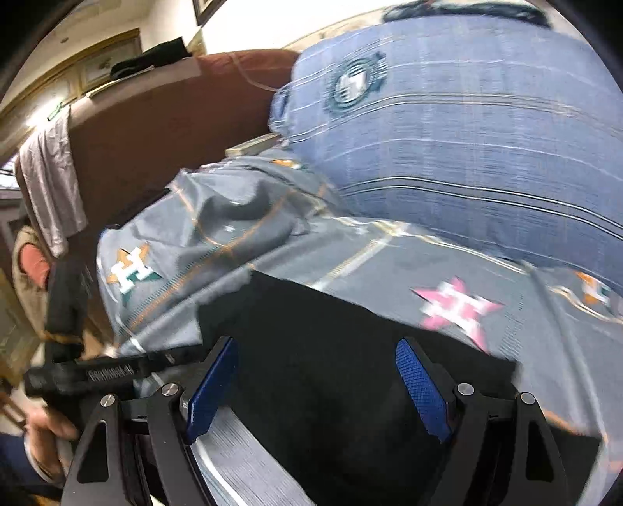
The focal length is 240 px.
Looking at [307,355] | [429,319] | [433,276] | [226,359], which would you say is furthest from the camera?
[433,276]

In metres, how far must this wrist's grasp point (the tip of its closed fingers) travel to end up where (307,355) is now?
0.077

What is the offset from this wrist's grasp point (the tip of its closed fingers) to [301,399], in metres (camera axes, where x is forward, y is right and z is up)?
(0.042, -0.009, -0.060)

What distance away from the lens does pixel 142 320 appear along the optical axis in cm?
29.0

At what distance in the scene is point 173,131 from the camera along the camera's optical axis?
0.463m

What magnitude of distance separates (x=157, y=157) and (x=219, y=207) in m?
0.309

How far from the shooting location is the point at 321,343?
0.672ft

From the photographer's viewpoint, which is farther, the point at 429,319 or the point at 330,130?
the point at 330,130

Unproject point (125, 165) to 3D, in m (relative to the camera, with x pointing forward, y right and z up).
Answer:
(0.415, -0.465, 0.276)

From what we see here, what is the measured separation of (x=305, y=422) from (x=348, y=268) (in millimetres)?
217

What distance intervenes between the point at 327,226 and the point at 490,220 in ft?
0.956

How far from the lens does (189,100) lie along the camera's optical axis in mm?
451

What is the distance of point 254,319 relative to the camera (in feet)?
0.780

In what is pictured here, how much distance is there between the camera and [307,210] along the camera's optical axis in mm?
457

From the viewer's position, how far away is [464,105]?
0.249 m

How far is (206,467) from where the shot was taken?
14.4 cm

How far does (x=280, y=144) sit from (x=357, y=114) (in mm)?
265

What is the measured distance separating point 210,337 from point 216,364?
6.05 inches

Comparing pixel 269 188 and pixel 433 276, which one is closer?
pixel 433 276

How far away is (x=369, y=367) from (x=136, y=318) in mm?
330

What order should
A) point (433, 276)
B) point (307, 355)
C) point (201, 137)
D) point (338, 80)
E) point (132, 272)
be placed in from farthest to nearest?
point (201, 137)
point (338, 80)
point (132, 272)
point (433, 276)
point (307, 355)

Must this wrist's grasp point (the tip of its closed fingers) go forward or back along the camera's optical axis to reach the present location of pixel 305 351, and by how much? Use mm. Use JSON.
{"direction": "forward", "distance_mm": 73}

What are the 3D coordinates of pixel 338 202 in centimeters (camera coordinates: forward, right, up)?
(48.5, 5.5, 15.3)

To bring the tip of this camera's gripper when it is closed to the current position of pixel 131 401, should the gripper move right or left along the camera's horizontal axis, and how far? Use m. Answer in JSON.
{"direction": "left", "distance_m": 0.065}

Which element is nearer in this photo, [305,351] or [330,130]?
[305,351]

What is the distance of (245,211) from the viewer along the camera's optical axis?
40.5cm

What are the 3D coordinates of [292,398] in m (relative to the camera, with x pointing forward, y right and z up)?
(0.173, -0.016, -0.097)
